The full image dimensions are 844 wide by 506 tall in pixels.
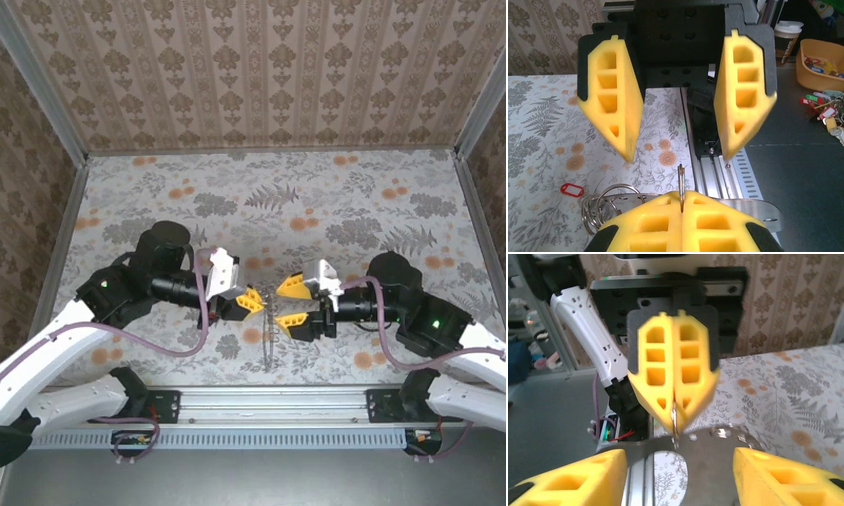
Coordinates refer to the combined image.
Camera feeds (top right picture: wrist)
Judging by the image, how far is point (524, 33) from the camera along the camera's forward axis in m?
0.626

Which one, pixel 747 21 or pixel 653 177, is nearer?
pixel 747 21

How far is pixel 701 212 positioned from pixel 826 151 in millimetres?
544

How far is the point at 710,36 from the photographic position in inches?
5.21

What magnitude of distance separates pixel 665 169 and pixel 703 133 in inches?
5.23

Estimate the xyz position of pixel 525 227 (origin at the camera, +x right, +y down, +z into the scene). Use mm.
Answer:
(-268, 178, 356)

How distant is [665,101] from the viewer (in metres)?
0.594

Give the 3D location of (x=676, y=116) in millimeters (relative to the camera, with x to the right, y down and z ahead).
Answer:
(-4, -26, 554)

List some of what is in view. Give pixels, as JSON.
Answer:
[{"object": "keyring", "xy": [681, 182]}]

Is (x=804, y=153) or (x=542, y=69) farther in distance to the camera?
(x=542, y=69)

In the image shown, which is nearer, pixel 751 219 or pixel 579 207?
pixel 751 219

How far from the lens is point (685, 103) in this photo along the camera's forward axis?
0.590 meters

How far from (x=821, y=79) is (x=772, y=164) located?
1.121 feet

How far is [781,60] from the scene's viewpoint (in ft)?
2.369

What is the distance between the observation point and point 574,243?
34.1 centimetres

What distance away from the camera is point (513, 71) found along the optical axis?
28.20 inches

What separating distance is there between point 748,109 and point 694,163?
0.370 metres

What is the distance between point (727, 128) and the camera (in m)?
0.100
